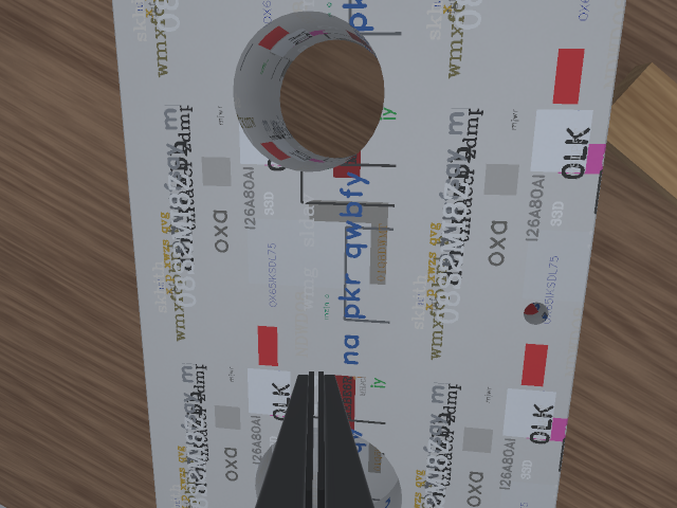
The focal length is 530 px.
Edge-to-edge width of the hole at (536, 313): 0.6 cm
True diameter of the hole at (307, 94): 4.0 cm
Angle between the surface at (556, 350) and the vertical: 90°
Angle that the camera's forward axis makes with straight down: 17°
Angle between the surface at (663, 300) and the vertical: 90°
